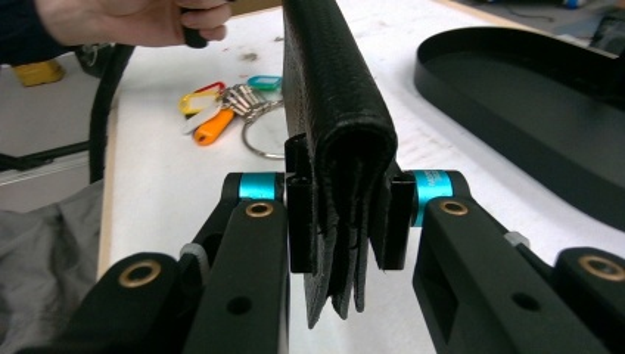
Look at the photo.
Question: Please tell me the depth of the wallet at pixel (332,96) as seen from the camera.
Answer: 3.3 in.

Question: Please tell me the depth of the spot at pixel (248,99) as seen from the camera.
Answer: 12.6 in.

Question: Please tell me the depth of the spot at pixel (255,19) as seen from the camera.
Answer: 21.4 in.

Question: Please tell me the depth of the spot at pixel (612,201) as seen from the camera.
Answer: 7.5 in.

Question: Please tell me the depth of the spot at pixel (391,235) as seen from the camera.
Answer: 3.4 in.

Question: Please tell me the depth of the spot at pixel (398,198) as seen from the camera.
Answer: 3.3 in.

